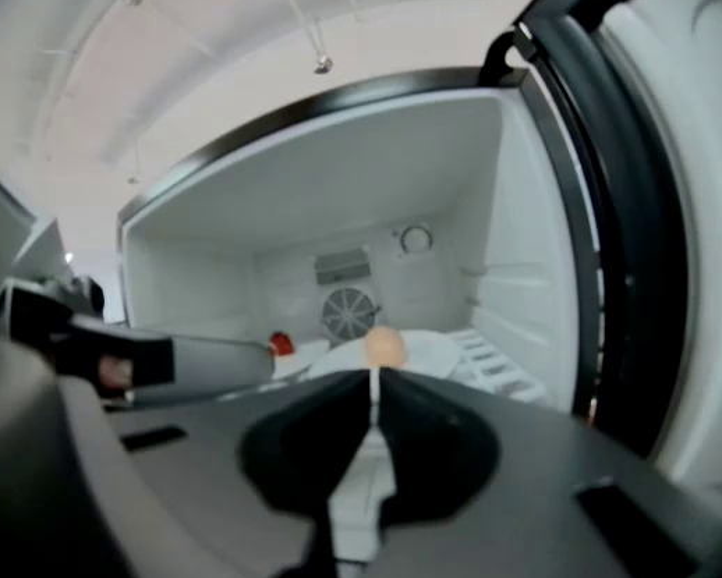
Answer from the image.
| lens-to-spot at pixel x=530, y=223 distance (cm) | 10 |
| greater camera distance (the spot at pixel x=480, y=172, the spot at pixel x=246, y=153) | spot at pixel x=480, y=172 |
| foreground pick, the spot at pixel x=434, y=231 vs the spot at pixel x=540, y=339 | spot at pixel x=540, y=339 |
| the spot at pixel x=496, y=322 depth from viewpoint (cm) | 18 |
| depth reading for the spot at pixel x=232, y=241 (cm) | 26 |
| the spot at pixel x=232, y=241 to the spot at pixel x=480, y=172 dist (cm) | 30 |
| point-to-point distance the spot at pixel x=530, y=223–the spot at pixel x=434, y=231 (cm) | 19 |
| Euclidean the spot at pixel x=540, y=339–the spot at pixel x=246, y=153 (cm) | 23 |
